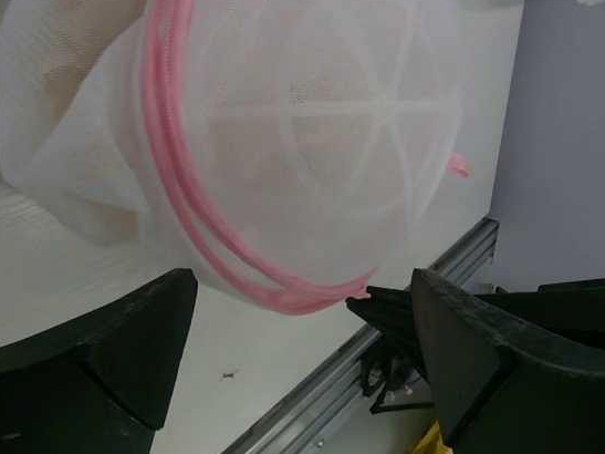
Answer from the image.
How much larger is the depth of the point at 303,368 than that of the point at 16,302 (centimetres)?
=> 20.2
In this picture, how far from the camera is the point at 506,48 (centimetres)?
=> 54.6
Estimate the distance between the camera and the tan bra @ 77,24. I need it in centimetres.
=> 18.2
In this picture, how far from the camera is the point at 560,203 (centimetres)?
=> 65.1
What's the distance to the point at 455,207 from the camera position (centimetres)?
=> 57.2
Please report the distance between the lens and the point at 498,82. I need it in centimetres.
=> 56.1
